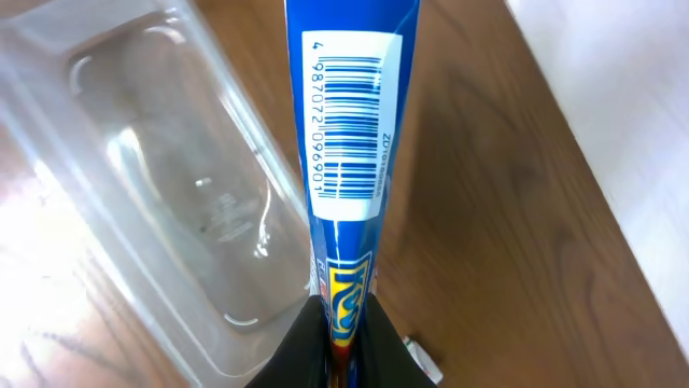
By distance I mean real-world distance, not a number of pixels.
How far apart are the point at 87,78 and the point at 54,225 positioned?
0.428ft

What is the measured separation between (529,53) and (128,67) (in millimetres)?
414

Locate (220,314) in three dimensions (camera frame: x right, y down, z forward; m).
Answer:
(-0.116, 0.116, 0.333)

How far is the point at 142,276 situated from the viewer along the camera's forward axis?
0.316 metres

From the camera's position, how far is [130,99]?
0.307 m

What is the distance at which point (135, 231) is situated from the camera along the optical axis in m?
0.313

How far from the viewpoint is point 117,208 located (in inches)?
12.16

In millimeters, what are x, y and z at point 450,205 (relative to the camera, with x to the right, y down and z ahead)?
(120, 14, 383)

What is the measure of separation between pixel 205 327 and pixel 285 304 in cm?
7.8

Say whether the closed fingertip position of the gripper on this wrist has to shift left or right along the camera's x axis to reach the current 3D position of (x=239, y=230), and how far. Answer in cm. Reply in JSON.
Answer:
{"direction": "left", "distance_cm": 9.7}

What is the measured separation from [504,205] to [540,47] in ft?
0.570

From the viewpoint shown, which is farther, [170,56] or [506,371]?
[506,371]

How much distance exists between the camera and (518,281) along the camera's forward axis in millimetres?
409

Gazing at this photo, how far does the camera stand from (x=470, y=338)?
0.398 meters

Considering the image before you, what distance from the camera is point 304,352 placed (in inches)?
2.48

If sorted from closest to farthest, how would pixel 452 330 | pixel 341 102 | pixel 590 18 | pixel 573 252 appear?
pixel 341 102
pixel 590 18
pixel 452 330
pixel 573 252

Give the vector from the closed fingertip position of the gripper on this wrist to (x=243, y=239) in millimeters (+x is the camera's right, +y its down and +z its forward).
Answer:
(-93, 11, 240)

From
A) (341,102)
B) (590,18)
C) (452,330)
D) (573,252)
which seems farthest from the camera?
(573,252)

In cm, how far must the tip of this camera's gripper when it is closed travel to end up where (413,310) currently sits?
31.0

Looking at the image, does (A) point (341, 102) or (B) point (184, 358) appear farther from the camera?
(B) point (184, 358)

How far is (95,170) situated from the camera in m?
0.303

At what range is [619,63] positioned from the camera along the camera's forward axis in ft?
1.026

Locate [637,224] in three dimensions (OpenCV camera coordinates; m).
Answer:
(0.350, 0.038, 0.408)

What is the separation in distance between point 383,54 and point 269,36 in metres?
0.303

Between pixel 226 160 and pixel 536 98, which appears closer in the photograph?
pixel 226 160

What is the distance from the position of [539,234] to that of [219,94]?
387 mm

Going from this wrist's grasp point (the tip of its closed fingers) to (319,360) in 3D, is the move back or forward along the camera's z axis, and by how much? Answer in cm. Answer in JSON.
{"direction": "back", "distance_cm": 2.7}
